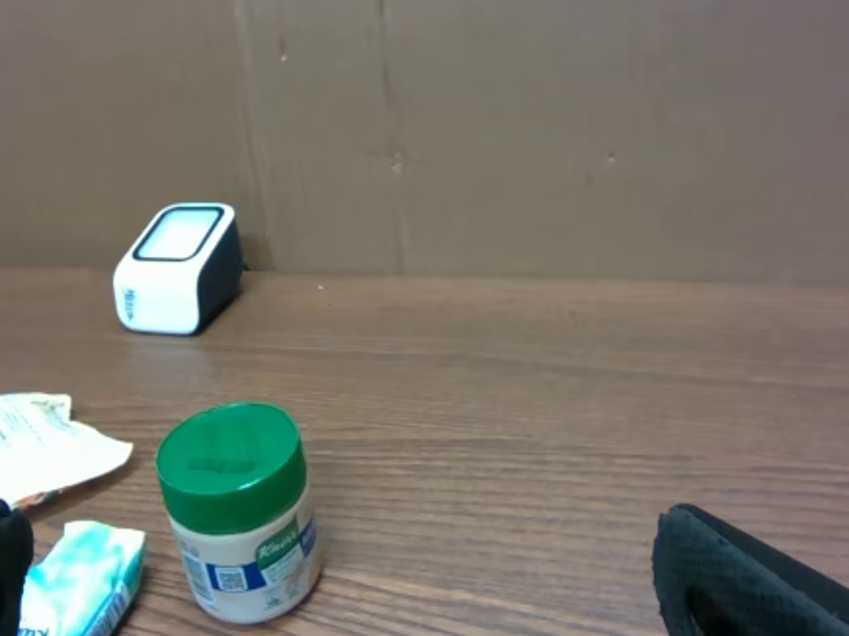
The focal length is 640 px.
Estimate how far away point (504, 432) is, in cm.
41.3
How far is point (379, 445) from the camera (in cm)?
41.3
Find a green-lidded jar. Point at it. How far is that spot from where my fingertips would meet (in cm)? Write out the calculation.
Where the fingertips would meet: at (352, 536), depth ≈ 9.5 cm
Green-lidded jar: at (231, 461), depth ≈ 28.0 cm
Forward = object depth − fingertip depth = 28.0 − 9.5 = 18.5 cm
Right of the fingertips ≈ -5.4 cm
Down from the fingertips ≈ 3.5 cm
Distance = √(forward² + right² + down²) = √(18.5² + (-5.4)² + 3.5²) = 19.6 cm
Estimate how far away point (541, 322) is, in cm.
54.1
